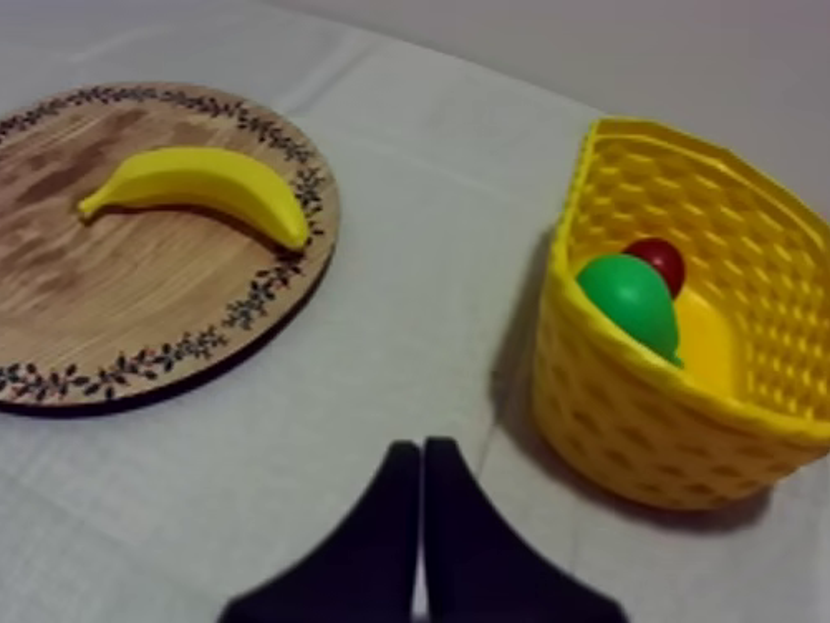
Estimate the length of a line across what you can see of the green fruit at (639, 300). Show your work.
Real size: about 6.7 cm
Edge pixels: (593, 258), (679, 337)
Size in the image = sqrt((679 - 593)^2 + (337 - 258)^2) = 117 px
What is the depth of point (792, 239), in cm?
37.1
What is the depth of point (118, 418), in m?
0.272
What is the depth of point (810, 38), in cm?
49.5
